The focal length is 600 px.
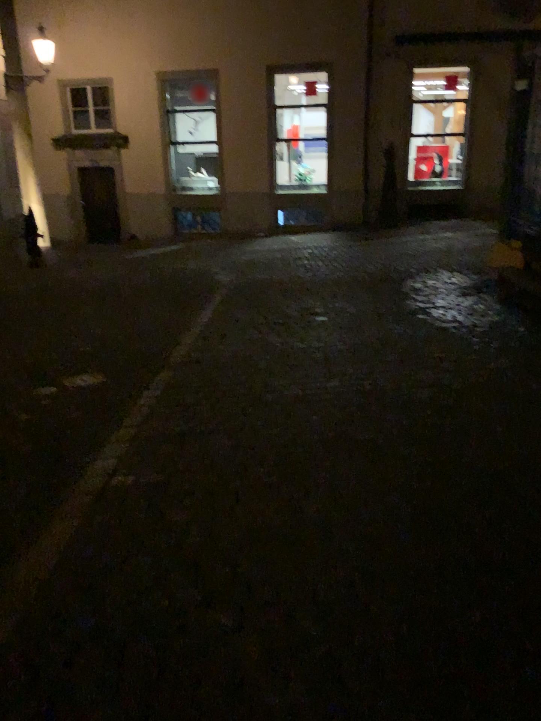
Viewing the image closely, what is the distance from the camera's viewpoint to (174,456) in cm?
341

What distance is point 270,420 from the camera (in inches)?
151

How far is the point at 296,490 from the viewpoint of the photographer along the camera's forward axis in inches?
115

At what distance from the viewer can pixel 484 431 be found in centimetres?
341

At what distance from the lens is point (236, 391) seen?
4402 millimetres

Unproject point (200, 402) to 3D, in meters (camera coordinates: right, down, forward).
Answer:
(-0.49, 0.35, 4.24)

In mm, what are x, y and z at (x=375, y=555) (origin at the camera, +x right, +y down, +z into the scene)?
(414, 795, 2357)

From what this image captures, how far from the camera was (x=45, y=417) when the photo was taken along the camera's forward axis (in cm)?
406

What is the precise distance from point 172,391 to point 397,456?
6.42 ft

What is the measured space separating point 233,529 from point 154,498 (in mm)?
523

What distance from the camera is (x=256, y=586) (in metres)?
2.22

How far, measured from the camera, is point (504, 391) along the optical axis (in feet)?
13.1

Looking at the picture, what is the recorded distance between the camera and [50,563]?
2.45 meters

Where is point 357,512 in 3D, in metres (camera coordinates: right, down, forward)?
(0.39, 0.71, 2.66)

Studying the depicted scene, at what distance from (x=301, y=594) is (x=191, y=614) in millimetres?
395
